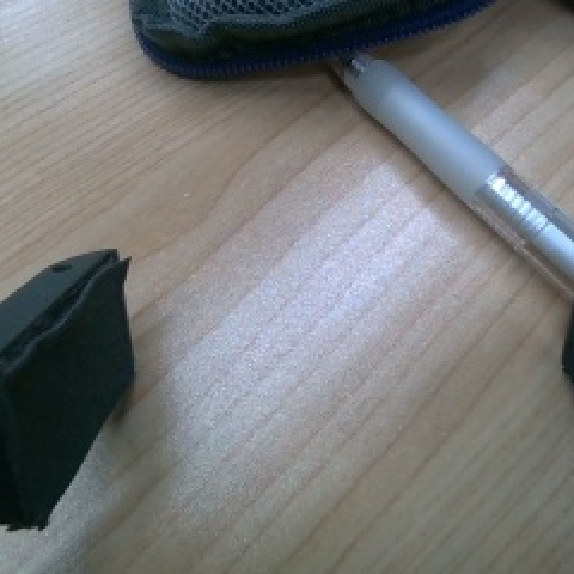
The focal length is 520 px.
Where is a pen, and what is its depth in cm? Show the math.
Position in the image: (541, 233)
Opposite edges: (447, 187), (484, 144)
Span in the image = √((484 - 447)² + (187 - 144)²) = 57 px
Actual span ≈ 1.2 cm
Distance = focal length · actual span / span in the image = 520 · 1.2 / 57 = 10.9 cm
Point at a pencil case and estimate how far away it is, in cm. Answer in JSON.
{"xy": [209, 39], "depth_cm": 11.5}
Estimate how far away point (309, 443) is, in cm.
9.4
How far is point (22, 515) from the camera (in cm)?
6.4
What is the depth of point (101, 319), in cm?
8.1
